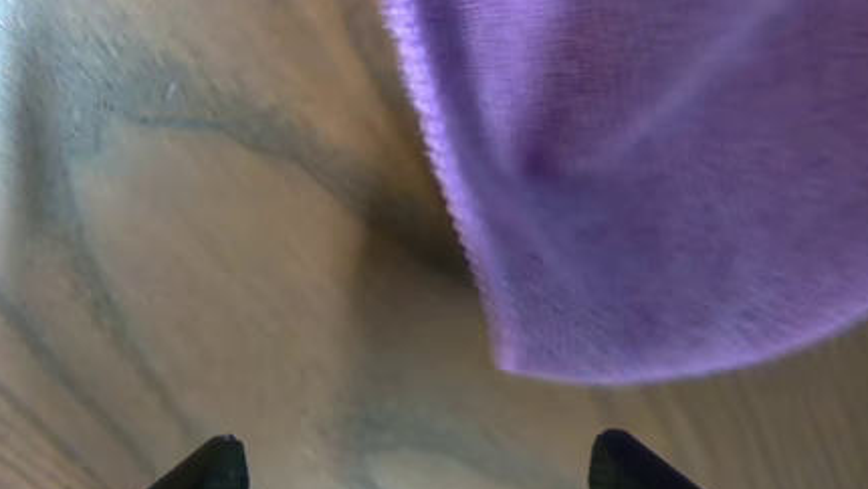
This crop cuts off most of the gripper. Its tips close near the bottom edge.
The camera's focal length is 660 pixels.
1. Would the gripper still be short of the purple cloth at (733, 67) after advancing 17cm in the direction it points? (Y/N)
N.
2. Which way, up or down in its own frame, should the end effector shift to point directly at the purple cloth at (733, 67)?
Up.
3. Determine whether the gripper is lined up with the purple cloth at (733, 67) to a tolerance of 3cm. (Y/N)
N.
